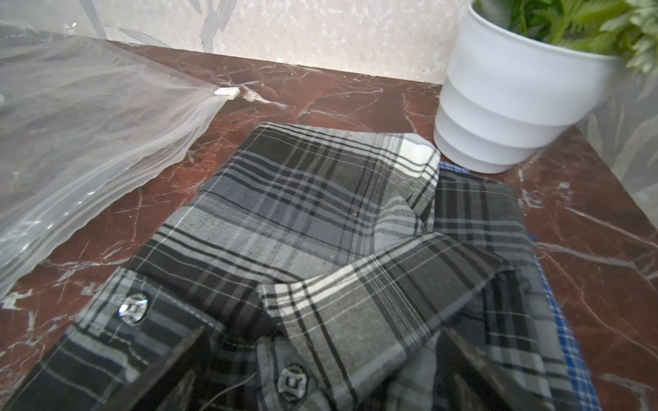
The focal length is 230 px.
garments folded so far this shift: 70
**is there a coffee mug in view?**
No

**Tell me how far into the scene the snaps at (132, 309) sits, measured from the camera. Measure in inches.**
Depth: 4.3 inches.

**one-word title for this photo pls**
Plaid

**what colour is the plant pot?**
White

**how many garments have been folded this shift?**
70 garments

